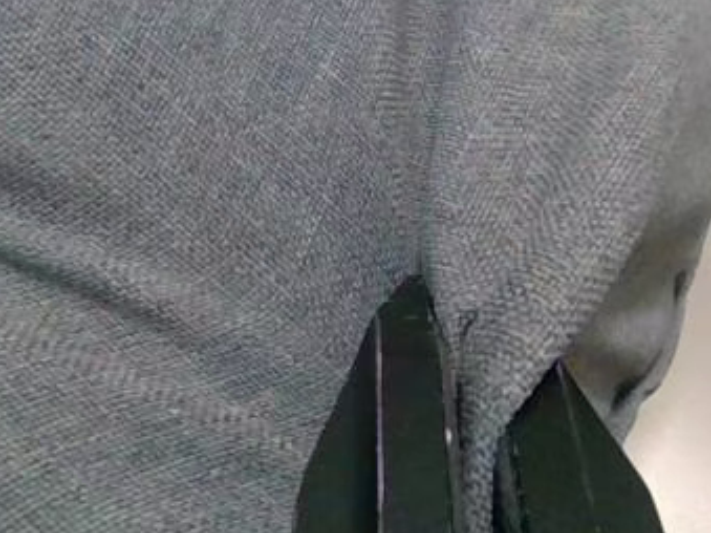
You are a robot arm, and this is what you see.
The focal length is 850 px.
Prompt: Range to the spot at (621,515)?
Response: Roughly 7.5 cm from the viewpoint.

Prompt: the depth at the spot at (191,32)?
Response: 11.6 cm, roughly.

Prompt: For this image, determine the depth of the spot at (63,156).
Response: Its depth is about 11.2 cm.

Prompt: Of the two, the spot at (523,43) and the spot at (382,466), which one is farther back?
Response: The spot at (523,43) is deeper.

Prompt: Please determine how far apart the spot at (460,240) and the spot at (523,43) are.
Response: About 3.3 cm apart.

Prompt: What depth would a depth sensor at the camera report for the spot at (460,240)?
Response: I'd estimate 9.4 cm.

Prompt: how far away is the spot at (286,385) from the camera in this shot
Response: 11.2 cm.

